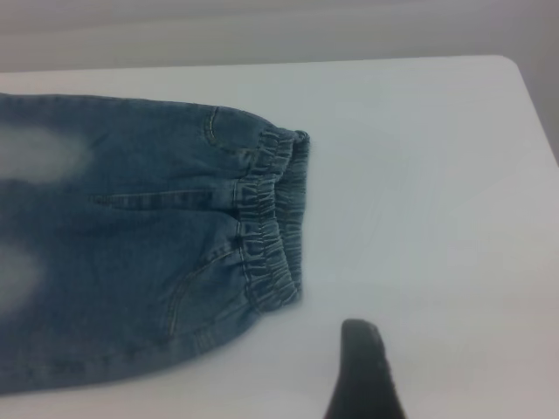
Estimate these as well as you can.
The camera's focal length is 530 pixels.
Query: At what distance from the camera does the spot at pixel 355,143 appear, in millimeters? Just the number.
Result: 606
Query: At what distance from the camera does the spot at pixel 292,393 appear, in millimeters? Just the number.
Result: 430
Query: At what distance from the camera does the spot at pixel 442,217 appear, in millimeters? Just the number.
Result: 530
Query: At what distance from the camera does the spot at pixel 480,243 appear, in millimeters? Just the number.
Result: 507
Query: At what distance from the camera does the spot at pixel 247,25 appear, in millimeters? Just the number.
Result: 745
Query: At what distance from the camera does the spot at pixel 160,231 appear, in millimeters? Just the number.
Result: 544
